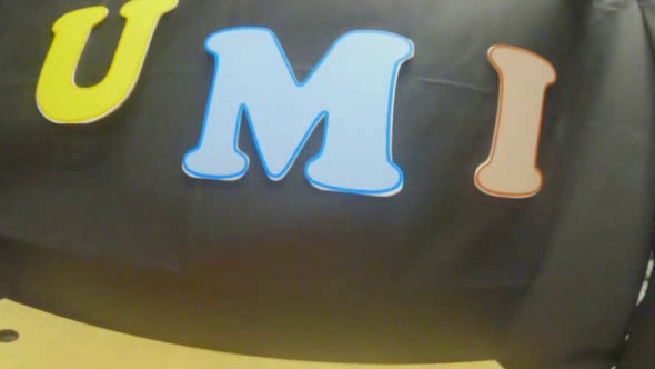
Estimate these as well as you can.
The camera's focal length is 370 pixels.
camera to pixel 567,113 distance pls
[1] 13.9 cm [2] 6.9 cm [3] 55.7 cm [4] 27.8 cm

3

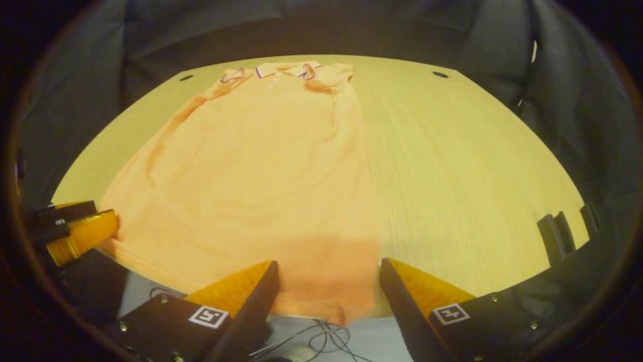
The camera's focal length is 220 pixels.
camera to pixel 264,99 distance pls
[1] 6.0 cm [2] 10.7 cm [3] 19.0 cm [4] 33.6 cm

4

